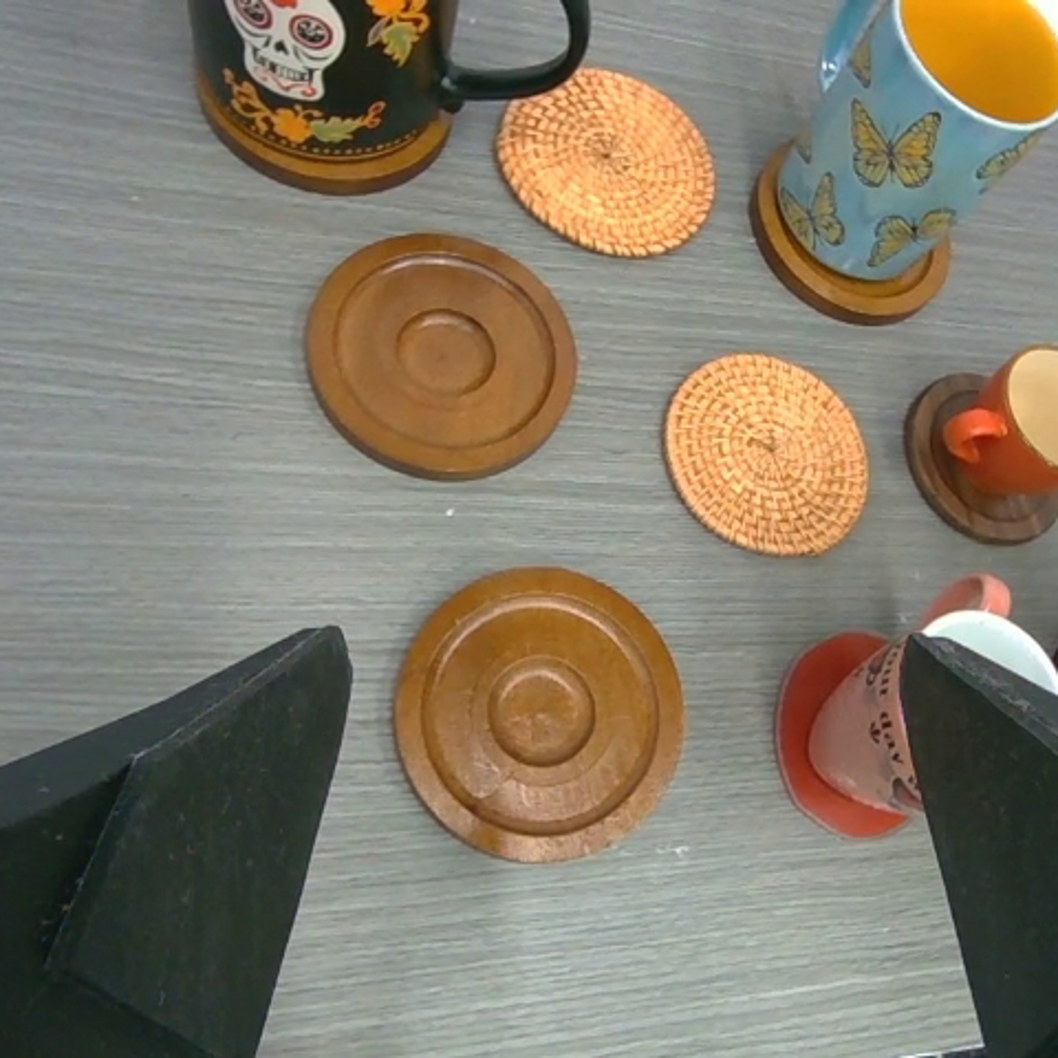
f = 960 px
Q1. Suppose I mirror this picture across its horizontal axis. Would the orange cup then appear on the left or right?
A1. Right.

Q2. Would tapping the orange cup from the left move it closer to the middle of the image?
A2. No.

